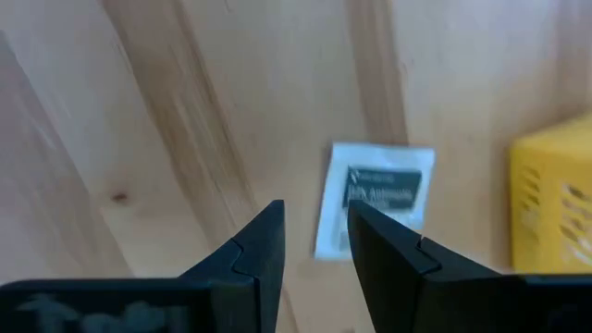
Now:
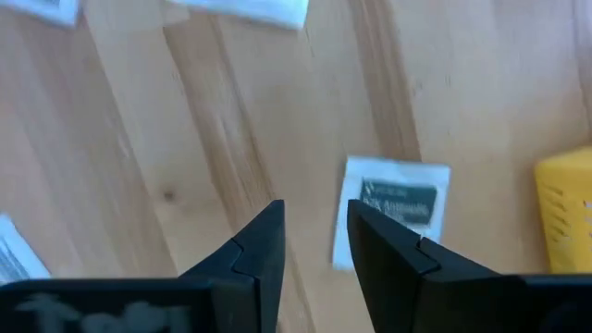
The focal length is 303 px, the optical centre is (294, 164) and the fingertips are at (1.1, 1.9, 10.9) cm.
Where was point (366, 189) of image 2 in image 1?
[352, 177]
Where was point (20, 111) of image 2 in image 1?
out of view
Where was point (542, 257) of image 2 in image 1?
[506, 235]
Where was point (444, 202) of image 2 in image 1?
[427, 185]
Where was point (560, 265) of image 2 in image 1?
[521, 243]
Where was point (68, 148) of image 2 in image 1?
out of view
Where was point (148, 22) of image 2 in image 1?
out of view
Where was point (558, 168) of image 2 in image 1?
[537, 149]
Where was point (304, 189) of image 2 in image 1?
[285, 180]
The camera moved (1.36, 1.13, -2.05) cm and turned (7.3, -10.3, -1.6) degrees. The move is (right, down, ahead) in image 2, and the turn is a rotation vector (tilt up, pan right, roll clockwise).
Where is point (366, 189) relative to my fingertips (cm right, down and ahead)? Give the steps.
Same point in image 1: (352, 177)
Lens distortion: small
Corrected for the turn = (352, 177) rotated by (-7.3, 10.3, 1.6) degrees = (412, 220)
Shift in x = 412 − 366 = 46 px
Pixels from centre = 412 − 294 = 118 px
Depth = (focal length × move right − pixels from centre × move ahead) ÷ shift = (303 × 1.36 − 118 × (-2.05)) ÷ 46 = (412.08 − (-241.9)) ÷ 46 = 653.98 ÷ 46 = 14.2 cm
Right of the camera = (x − centre x) × depth ÷ focal length = (366 − 294) × 14.2 ÷ 303 = 3.4 cm
Down from the camera = (y − centre y) × depth ÷ focal length = (189 − 164) × 14.2 ÷ 303 = 1.2 cm
Offset = (right, down, depth) − fingertips = (3.4, 1.2, 14.2) − (1.1, 1.9, 10.9) = (2.3, -0.7, 3.3) cm
Is that point where the fingertips would close? no
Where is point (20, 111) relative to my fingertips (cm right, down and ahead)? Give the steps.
Same point in image 1: out of view, so can't triangulate
Estimated depth ≈ 13.4 cm
Right of the camera ≈ -12.3 cm
Down from the camera ≈ -2.4 cm
Offset = (right, down, depth) − fingertips = (-12.3, -2.4, 13.4) − (1.1, 1.9, 10.9) = (-13.4, -4.3, 2.5) cm
Is that point where the fingertips would close? no
